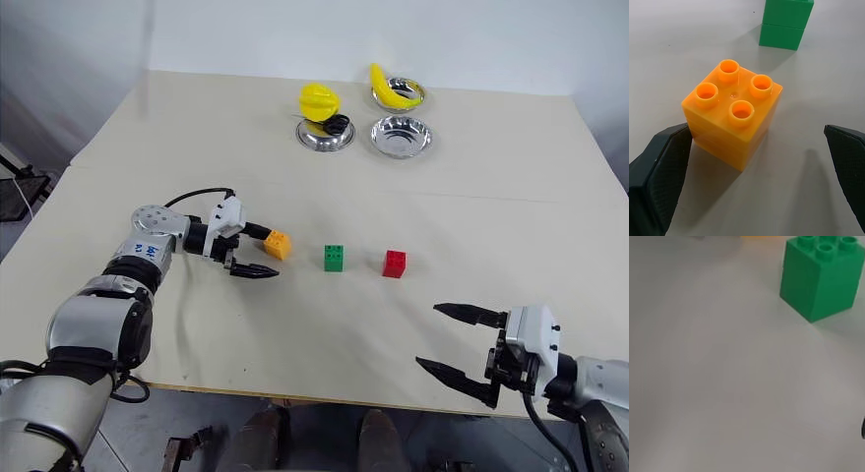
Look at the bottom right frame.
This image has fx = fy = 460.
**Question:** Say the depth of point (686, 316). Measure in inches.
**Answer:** 10.8

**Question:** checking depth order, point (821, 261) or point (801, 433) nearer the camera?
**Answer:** point (801, 433)

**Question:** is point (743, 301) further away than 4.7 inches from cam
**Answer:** yes

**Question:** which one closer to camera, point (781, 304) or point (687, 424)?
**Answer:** point (687, 424)

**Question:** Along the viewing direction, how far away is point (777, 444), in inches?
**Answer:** 8.2

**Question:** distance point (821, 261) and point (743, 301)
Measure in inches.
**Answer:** 2.1

